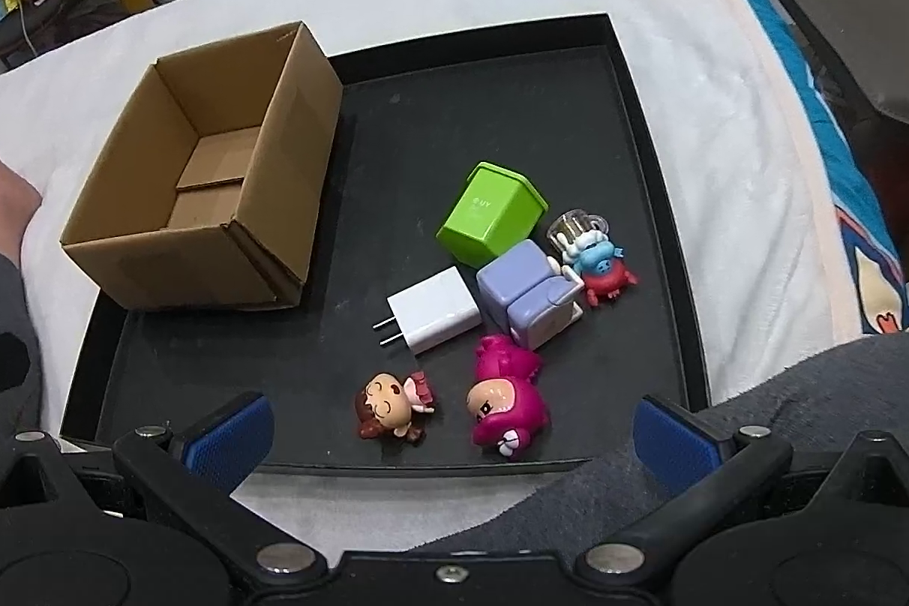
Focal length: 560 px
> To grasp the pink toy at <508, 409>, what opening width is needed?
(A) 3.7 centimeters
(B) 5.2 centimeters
A
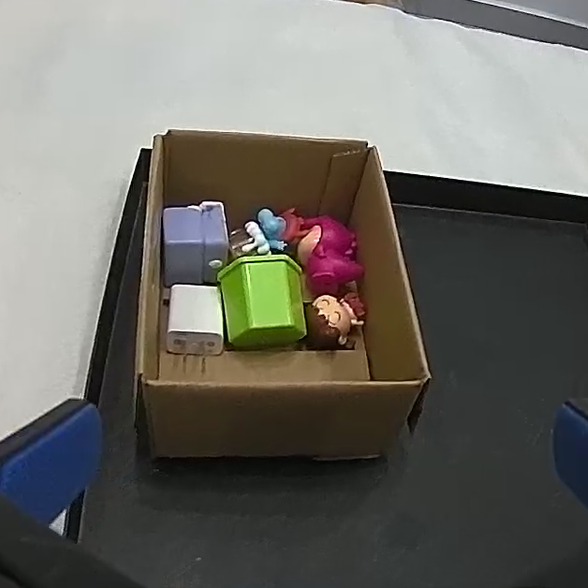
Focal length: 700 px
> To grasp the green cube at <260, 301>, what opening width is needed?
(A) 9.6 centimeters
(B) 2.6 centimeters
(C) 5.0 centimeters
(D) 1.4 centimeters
C
